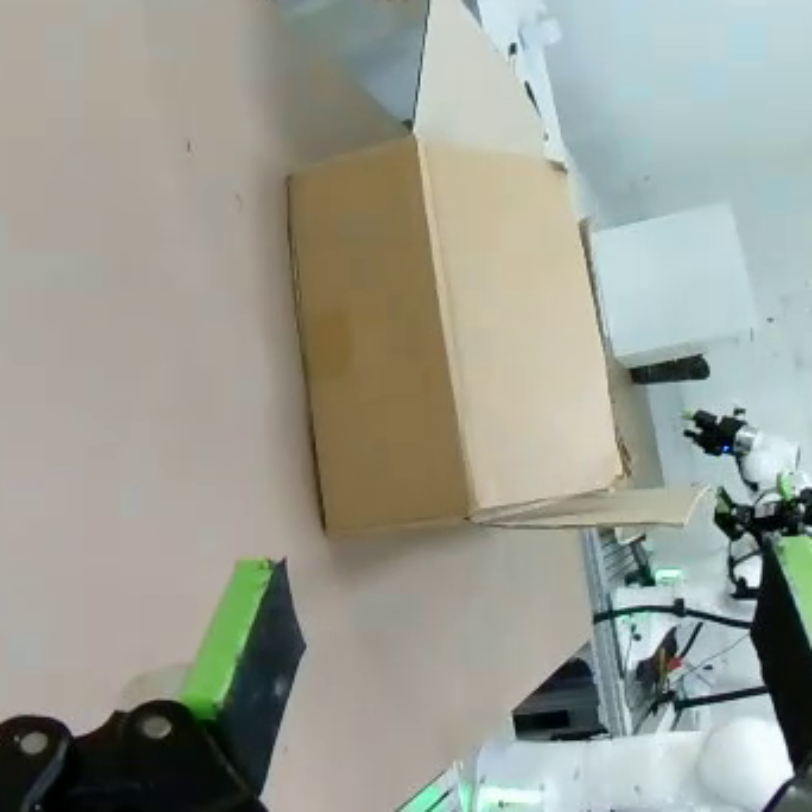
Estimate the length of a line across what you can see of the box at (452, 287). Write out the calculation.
Real size ~ 20.2 cm
Opposite edges: (303, 345), (578, 240)
Apparent size = sqrt((578 - 303)**2 + (345 - 240)**2) = 294 px
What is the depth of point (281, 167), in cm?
58.8
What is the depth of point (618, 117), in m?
2.890
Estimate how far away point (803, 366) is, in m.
3.436
